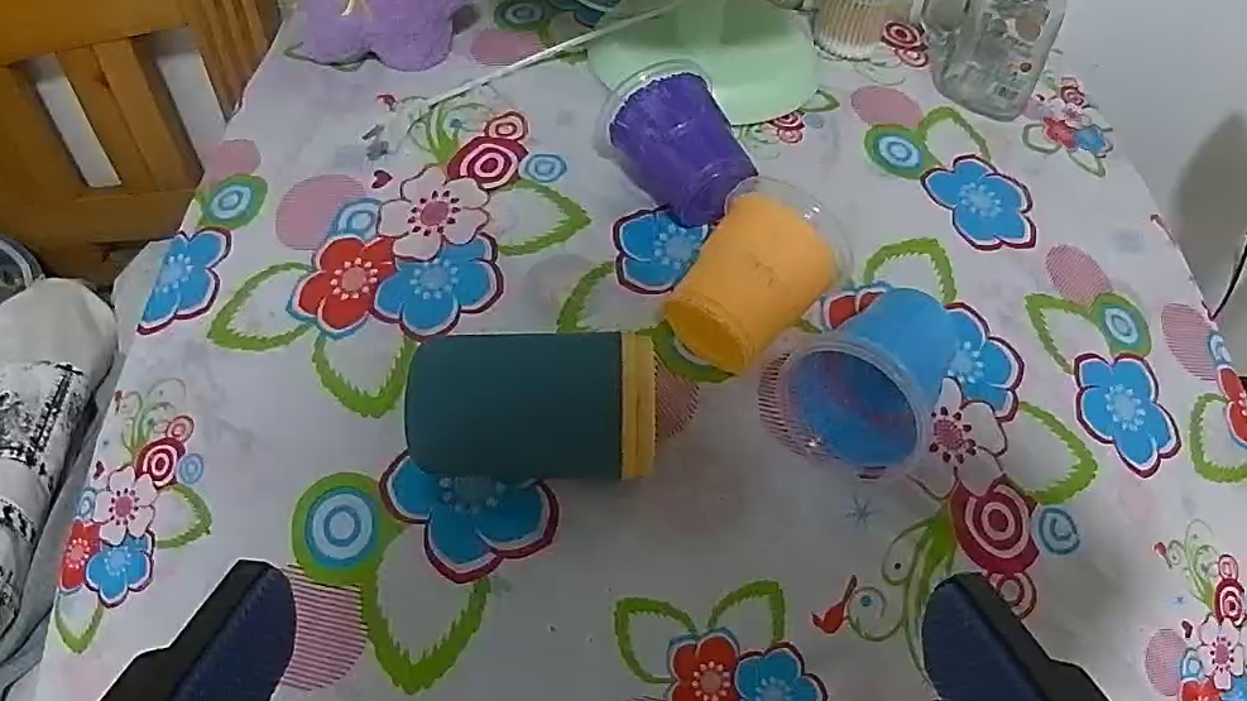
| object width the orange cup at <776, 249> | 6.2 cm |
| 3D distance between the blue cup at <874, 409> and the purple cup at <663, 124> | 19.8 cm |
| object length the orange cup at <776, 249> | 10.0 cm |
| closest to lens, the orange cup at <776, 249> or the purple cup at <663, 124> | the orange cup |
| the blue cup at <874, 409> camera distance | 36.3 cm |
